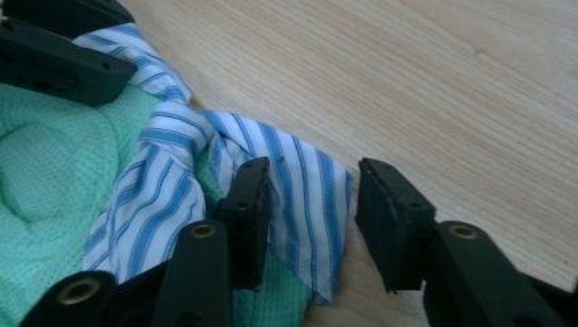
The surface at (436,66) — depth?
12.1 centimetres

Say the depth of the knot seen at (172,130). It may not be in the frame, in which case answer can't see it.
9.5 centimetres

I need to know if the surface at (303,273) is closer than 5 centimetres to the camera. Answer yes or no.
no

